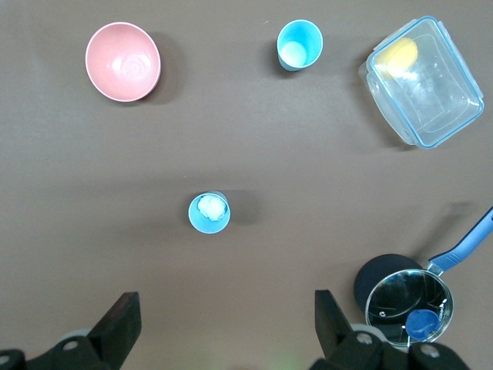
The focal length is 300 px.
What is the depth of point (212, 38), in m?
0.569
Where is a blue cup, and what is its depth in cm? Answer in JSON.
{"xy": [300, 40], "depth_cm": 55.2}
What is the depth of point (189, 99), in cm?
59.0
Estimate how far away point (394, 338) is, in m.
0.606
